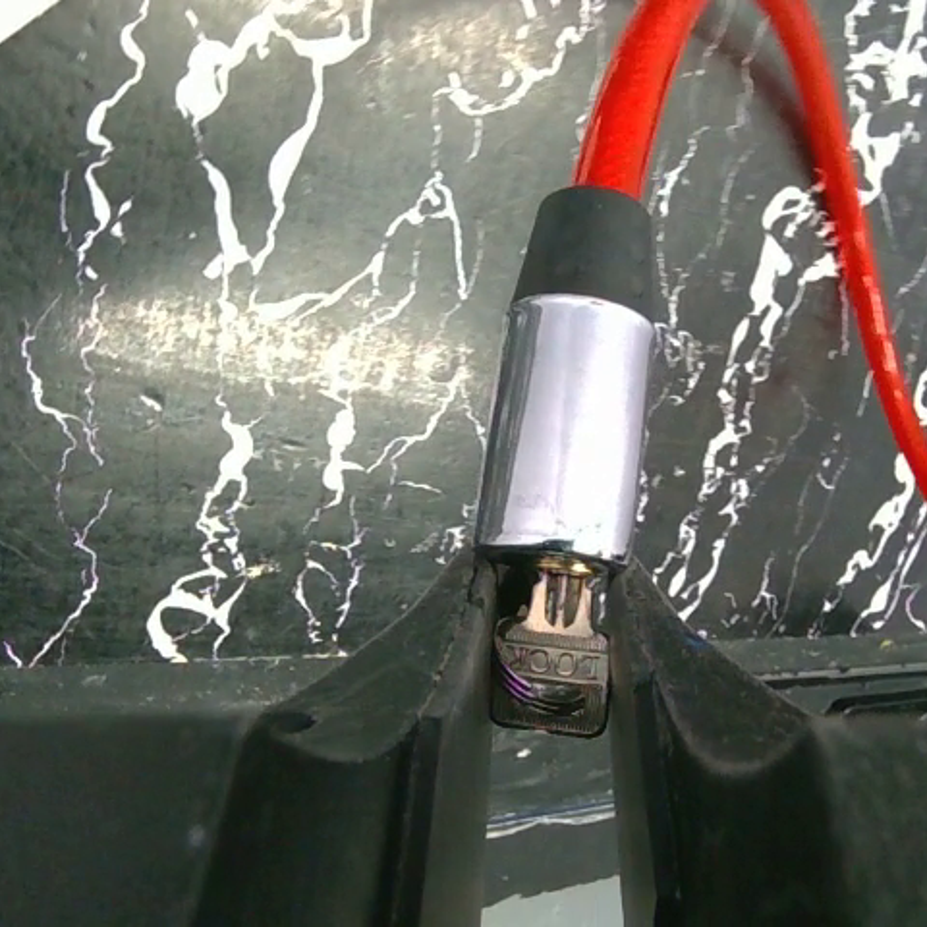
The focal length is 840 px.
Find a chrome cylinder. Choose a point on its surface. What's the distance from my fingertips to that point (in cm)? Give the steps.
Where the fingertips would meet: at (551, 571), depth ≈ 14.9 cm
Chrome cylinder: at (570, 400), depth ≈ 12.1 cm
Ahead = object depth - fingertip depth = 12.1 - 14.9 = -2.8 cm
Right of the fingertips ≈ 0.3 cm
Down from the fingertips ≈ -2.8 cm
Total distance = sqrt(ahead^2 + right^2 + down^2) = sqrt((-2.8)^2 + 0.3^2 + (-2.8)^2) = 4.0 cm
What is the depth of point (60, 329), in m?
0.228
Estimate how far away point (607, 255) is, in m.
0.126
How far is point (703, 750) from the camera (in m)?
0.063
